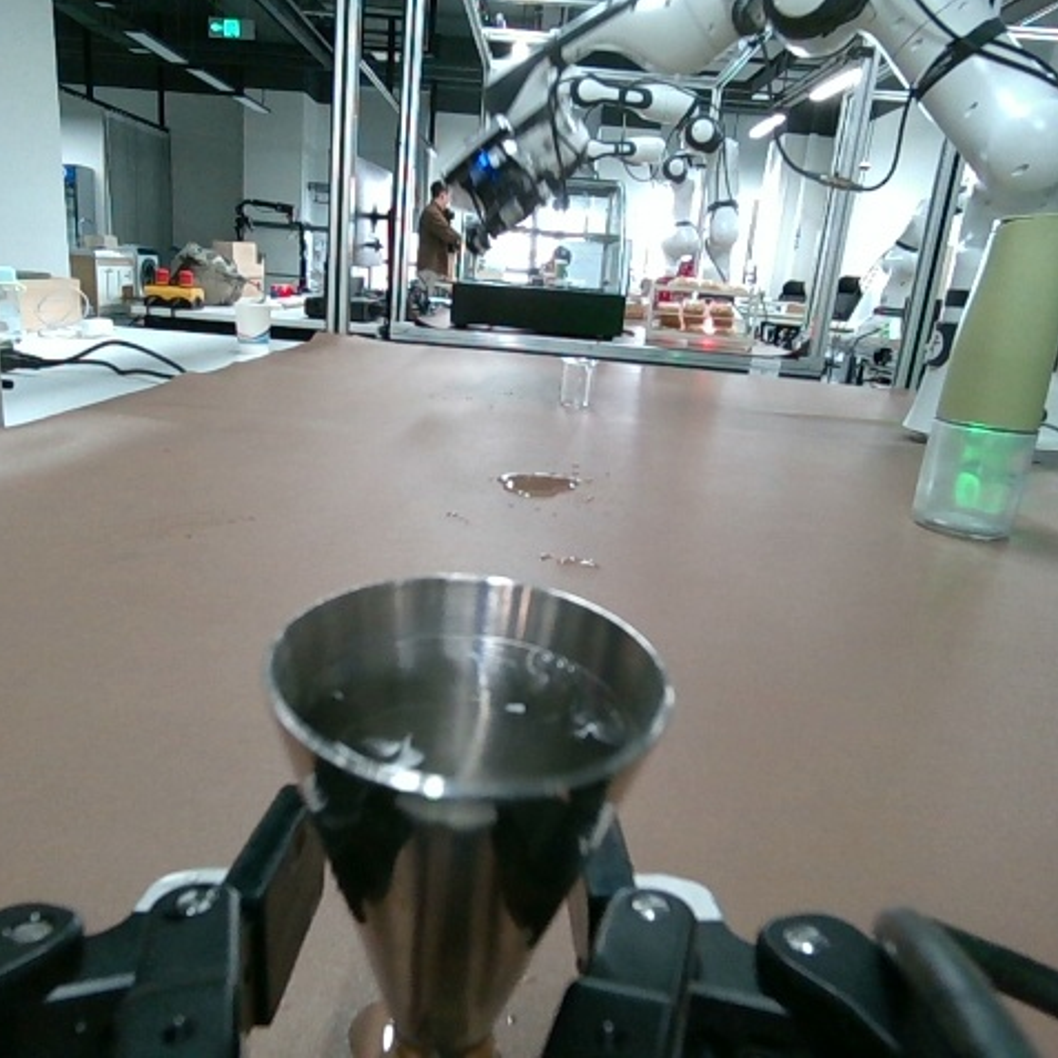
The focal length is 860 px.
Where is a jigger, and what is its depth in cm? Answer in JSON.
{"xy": [469, 748], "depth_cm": 12.4}
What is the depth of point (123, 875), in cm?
23.2
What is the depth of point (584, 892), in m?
0.130
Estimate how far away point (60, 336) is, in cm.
151.4
